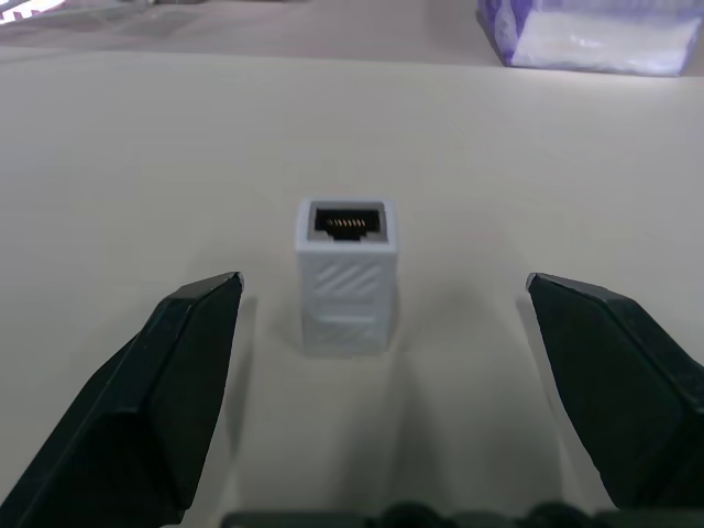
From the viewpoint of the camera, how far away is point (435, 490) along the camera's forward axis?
8.7 centimetres

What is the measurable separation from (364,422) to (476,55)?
0.249 metres

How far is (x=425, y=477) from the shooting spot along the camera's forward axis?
0.089 metres

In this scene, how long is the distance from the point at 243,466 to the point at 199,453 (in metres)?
0.021

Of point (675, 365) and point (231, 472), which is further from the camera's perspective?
point (231, 472)

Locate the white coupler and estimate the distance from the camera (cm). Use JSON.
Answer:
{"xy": [344, 276], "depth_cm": 9.4}

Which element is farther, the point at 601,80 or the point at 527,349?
the point at 601,80

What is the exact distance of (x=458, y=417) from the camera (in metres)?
0.096

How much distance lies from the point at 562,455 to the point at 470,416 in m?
0.020

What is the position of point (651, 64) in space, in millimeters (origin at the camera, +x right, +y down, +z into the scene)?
(154, -104, 219)

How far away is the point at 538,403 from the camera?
97mm

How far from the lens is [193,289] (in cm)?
8.5

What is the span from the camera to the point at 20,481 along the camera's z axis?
5.3 cm

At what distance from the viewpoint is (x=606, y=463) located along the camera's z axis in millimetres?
71

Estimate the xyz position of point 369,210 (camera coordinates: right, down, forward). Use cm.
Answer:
(0.4, -1.3, 10.2)

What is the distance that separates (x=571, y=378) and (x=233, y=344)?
3.08 inches

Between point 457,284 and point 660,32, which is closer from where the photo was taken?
point 457,284

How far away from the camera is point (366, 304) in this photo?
99 millimetres
